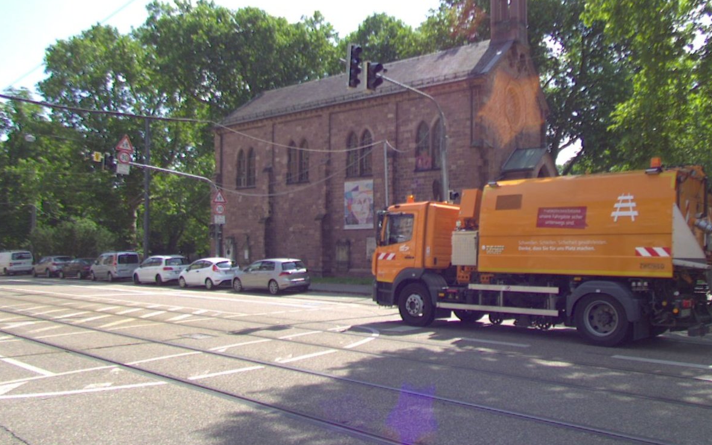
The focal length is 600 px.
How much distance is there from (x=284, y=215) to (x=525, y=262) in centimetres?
2603

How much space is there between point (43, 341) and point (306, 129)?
1020 inches

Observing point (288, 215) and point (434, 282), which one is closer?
point (434, 282)

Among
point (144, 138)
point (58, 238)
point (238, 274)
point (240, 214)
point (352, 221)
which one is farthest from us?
point (58, 238)

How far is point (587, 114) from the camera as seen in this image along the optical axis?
3515 centimetres

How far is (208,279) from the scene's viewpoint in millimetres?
28978

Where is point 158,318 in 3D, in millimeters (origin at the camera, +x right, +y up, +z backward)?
(-4347, -2082, -13522)

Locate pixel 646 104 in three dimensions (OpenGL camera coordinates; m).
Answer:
(9.15, 3.61, -18.52)

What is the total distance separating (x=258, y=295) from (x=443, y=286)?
36.7ft

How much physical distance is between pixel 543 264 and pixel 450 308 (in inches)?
91.4

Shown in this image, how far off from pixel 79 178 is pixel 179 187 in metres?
8.46

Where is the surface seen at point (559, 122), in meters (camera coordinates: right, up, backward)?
(15.06, 7.16, -43.72)

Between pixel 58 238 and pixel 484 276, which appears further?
pixel 58 238

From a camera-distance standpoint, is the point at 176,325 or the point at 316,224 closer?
the point at 176,325

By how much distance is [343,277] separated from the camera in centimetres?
2996

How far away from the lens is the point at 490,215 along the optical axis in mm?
12109

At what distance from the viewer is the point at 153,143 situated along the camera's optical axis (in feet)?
172

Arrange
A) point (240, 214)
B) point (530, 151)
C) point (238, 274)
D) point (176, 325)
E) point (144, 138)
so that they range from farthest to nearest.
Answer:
point (144, 138), point (240, 214), point (530, 151), point (238, 274), point (176, 325)

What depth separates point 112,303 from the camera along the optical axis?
17845 mm

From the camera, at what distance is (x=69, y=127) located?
1955 inches

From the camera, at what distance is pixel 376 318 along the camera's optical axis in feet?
43.8

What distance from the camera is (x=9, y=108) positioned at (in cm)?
6590

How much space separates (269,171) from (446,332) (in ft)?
88.6
